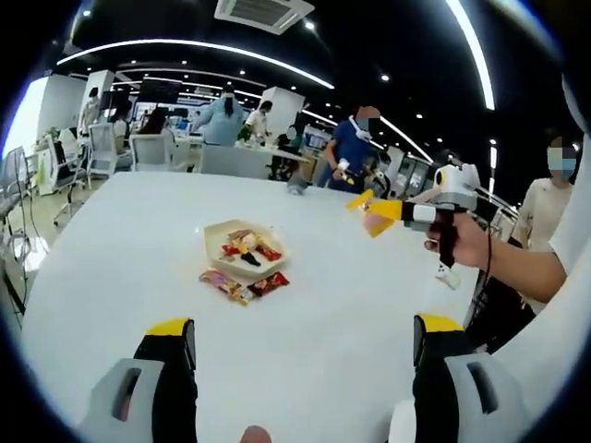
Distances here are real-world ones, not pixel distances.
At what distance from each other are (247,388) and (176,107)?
296.60 inches

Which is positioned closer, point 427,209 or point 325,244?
point 427,209

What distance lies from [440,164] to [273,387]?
2366 millimetres

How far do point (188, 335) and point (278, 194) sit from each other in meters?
0.91

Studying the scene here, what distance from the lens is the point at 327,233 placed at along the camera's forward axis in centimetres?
70.6

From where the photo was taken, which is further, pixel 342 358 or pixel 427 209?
pixel 342 358

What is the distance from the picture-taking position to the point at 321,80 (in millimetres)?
3494

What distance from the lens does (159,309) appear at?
236mm

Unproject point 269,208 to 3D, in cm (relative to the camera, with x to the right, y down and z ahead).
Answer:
(-12.3, -7.8, 76.0)

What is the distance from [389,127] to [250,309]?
6.19 metres

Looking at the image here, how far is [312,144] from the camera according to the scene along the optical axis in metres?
5.67

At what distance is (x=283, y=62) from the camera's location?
3007 mm

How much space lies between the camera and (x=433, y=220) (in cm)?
22.5

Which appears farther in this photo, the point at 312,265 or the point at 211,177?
the point at 211,177

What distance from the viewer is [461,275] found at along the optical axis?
0.71 metres

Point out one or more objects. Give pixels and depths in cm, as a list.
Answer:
- yellow packet (377, 224): 27.2 cm
- container (214, 242): 43.5 cm
- table (138, 240): 34.9 cm

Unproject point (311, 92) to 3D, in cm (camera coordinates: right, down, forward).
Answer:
(32.5, -394.7, 472.3)

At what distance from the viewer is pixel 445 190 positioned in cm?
23.6
